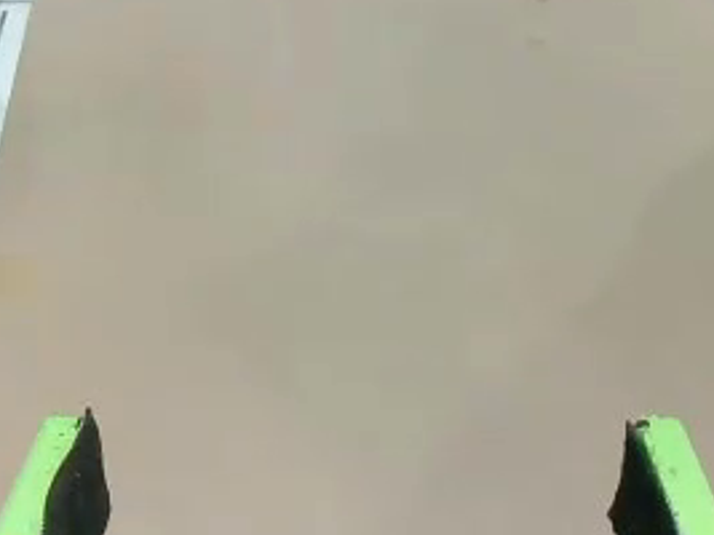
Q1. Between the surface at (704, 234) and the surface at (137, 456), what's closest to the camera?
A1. the surface at (137, 456)

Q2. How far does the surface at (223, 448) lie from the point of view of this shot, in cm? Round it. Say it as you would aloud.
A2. fifty-two centimetres

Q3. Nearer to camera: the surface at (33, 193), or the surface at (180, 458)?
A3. the surface at (180, 458)

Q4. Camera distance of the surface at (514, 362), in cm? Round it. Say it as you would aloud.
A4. fifty-seven centimetres

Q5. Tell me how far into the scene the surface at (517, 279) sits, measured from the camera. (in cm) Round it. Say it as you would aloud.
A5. sixty centimetres

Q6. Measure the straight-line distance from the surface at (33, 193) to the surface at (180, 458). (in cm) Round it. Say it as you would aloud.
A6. twenty-two centimetres

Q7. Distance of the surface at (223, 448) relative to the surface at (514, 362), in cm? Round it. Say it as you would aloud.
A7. eighteen centimetres

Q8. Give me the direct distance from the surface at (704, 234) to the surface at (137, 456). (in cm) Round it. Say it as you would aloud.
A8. forty centimetres

